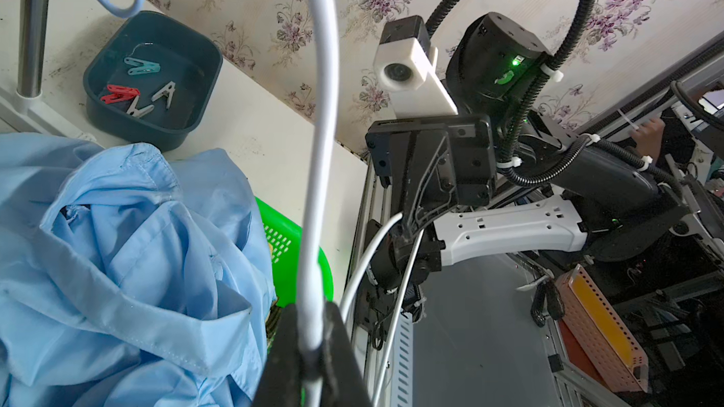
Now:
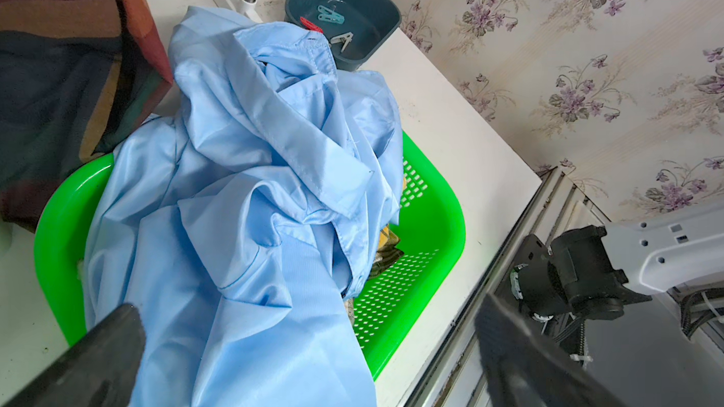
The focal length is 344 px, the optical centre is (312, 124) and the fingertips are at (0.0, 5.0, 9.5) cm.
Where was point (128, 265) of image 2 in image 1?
out of view
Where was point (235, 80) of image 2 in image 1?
[61, 280]
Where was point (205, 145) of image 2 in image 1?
[42, 374]
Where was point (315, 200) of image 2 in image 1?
[203, 377]
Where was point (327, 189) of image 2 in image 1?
[213, 364]
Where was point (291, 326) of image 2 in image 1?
out of view
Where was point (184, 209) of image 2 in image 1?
out of view
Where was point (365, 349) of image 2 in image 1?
out of view
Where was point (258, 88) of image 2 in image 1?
[103, 293]
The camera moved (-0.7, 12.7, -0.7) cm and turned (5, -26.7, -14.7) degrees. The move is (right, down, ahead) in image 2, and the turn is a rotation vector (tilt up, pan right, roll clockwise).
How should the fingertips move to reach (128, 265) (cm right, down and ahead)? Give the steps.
Match in image 1: out of view, so can't triangulate
Depth by eye ≈ 22.7 cm
Right of the camera ≈ -12.1 cm
Down from the camera ≈ 8.8 cm
Offset = (right, down, depth) − fingertips = (-12.1, 8.8, 22.7) − (0.0, 5.0, 9.5) = (-12.1, 3.8, 13.2) cm
Would closing now pinch that exact spot? no
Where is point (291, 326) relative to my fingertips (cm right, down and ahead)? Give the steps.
Match in image 1: out of view, so can't triangulate
Depth by eye ≈ 22.5 cm
Right of the camera ≈ -1.4 cm
Down from the camera ≈ 12.4 cm
Offset = (right, down, depth) − fingertips = (-1.4, 12.4, 22.5) − (0.0, 5.0, 9.5) = (-1.4, 7.4, 13.0) cm
Would closing now pinch that exact spot? no
